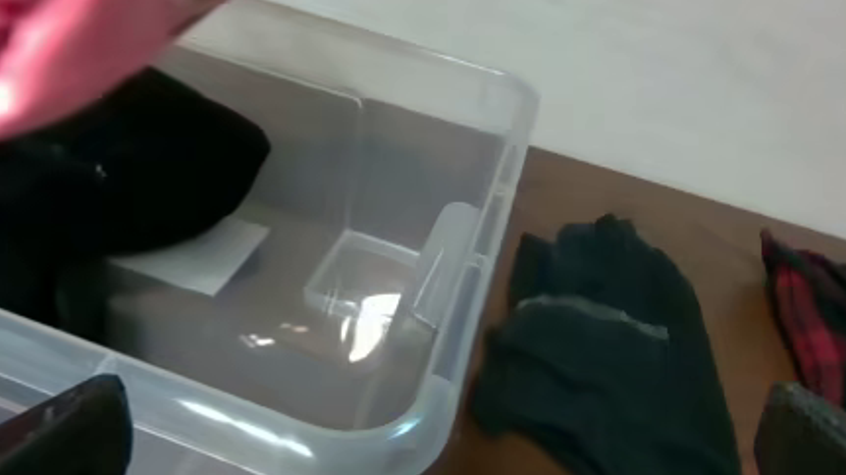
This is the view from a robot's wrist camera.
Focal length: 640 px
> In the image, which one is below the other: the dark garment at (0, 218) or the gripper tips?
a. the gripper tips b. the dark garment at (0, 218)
a
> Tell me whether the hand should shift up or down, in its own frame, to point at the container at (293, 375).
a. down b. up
a
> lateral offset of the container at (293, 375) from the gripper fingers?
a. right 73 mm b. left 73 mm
b
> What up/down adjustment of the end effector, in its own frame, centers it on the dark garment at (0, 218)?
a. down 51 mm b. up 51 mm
a
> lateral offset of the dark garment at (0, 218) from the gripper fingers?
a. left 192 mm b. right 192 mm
a
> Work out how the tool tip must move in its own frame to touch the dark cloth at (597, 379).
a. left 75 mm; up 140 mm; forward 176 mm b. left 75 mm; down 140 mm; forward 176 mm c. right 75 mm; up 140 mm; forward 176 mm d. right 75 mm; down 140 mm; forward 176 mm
d
